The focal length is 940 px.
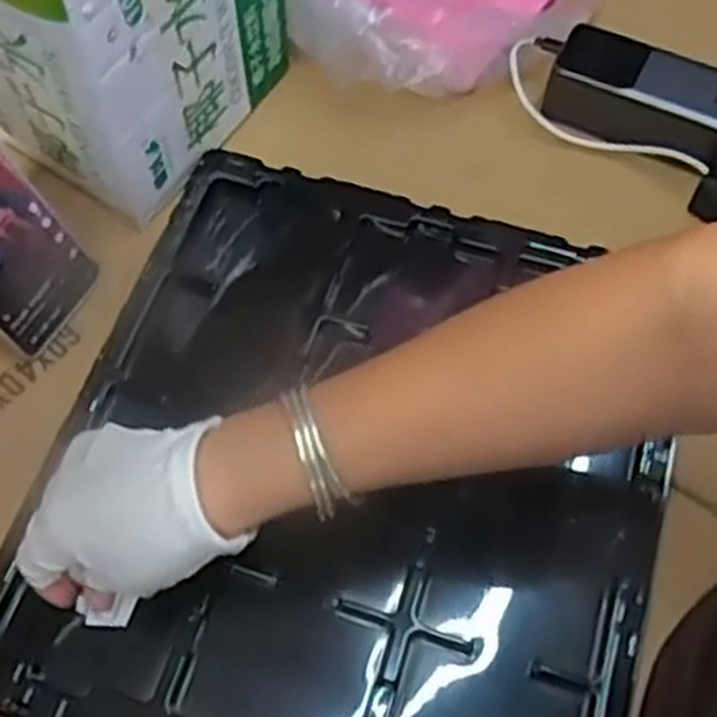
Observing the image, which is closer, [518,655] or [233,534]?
[233,534]

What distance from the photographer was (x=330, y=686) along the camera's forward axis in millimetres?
492

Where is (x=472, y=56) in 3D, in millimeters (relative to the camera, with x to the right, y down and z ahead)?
(80, -212, 657)

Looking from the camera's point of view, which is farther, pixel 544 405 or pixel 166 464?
pixel 166 464

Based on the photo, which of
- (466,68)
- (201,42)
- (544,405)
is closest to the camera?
(544,405)

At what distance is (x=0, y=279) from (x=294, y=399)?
0.226 meters

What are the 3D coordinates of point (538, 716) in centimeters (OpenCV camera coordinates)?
(9.1, 18.1, 48.9)

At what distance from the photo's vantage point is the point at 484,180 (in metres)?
0.706

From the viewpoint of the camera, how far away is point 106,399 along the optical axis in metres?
0.572

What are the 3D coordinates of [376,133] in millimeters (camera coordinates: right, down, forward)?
(13, -169, 705)

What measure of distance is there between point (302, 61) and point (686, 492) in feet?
1.310

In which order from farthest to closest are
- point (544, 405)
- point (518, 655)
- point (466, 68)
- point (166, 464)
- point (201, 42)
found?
1. point (466, 68)
2. point (201, 42)
3. point (518, 655)
4. point (166, 464)
5. point (544, 405)

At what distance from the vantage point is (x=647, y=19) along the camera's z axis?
154.5 centimetres

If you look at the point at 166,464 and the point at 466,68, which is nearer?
the point at 166,464

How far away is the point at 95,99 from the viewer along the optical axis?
1.729 ft

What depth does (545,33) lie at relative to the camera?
0.681 meters

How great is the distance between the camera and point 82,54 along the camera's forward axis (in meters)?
0.494

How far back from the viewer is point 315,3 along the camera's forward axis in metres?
0.642

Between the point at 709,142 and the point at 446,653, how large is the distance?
378mm

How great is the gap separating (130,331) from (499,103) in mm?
304

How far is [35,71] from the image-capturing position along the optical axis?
0.541 meters

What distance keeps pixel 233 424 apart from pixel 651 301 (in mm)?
203

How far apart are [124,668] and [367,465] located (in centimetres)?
18.1
